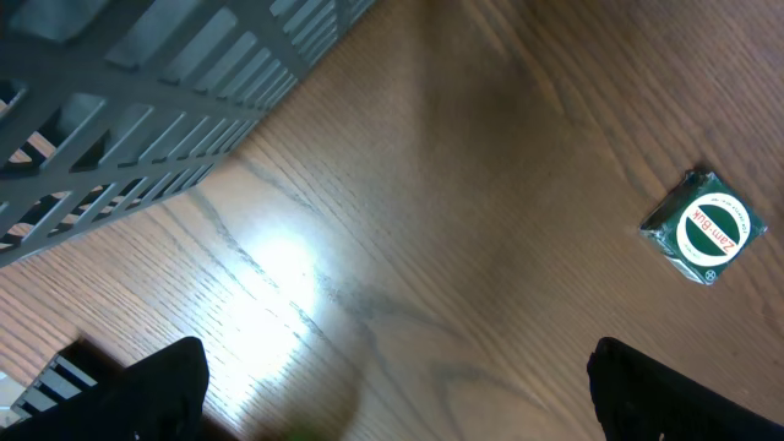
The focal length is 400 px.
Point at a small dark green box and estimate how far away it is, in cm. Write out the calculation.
Pixel: (701, 226)
Opposite edges: (669, 259), (734, 193)
Span in pixels = √((734 − 669)² + (259 − 193)²) = 93 px
Physical span ≈ 6.7 cm
Distance from the camera = focal length × physical span ÷ span in pixels = 400 × 6.7 ÷ 93 = 28.8 cm
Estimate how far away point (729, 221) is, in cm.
29.8
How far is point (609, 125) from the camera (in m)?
0.310
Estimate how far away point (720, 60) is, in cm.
30.5
